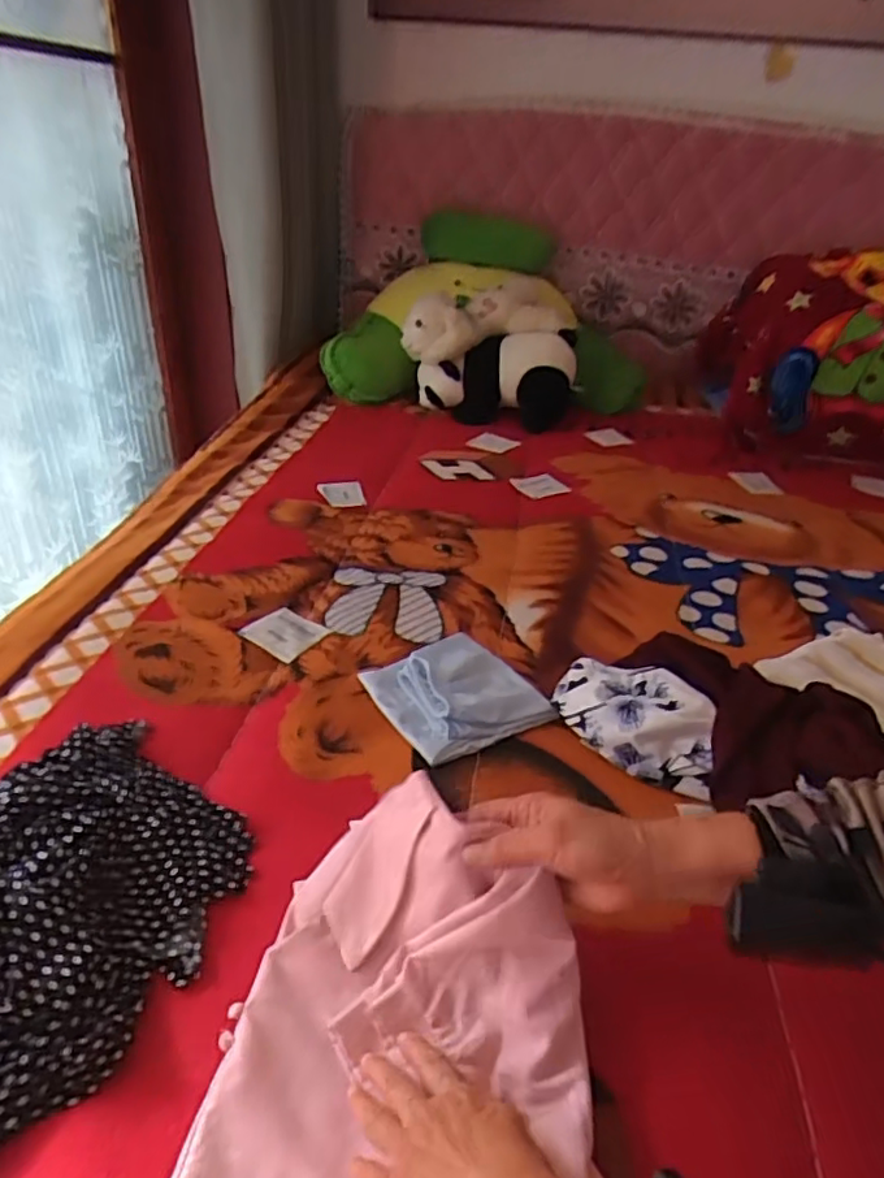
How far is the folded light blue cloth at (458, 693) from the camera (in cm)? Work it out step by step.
Edge pixels: (359, 674), (557, 716)
Actual size: about 20.9 cm
Apparent size = sqrt((557 - 359)^2 + (716 - 674)^2) = 202 px
Focal length: about 730 px
Depth = focal length * actual size / apparent size = 730 * 20.9 / 202 = 75.5 cm
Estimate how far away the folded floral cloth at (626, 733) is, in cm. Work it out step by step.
Edge pixels: (553, 692), (712, 756)
Actual size: about 16.3 cm
Apparent size = sqrt((712 - 553)^2 + (756 - 692)^2) = 171 px
Depth = focal length * actual size / apparent size = 730 * 16.3 / 171 = 69.6 cm
